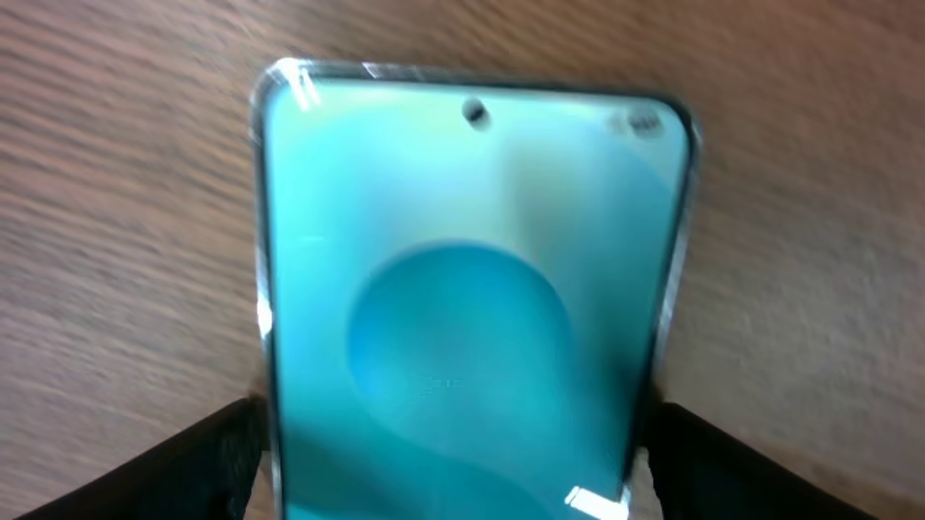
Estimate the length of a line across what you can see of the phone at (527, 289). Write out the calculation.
Physical size ≈ 7.9 cm
Edge pixels: (257, 289), (674, 289)
Apparent size = 674 − 257 = 417 px
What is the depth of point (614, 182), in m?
0.079
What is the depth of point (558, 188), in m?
0.079
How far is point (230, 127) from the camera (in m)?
0.081
